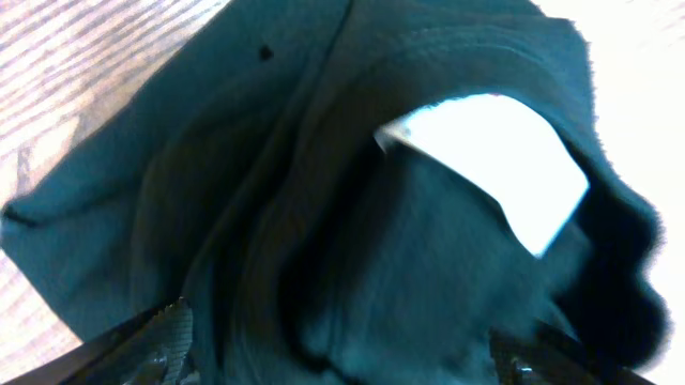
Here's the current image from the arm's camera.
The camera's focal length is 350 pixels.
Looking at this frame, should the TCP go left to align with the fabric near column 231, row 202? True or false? True.
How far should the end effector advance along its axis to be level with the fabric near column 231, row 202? The fabric near column 231, row 202: 6.6cm.
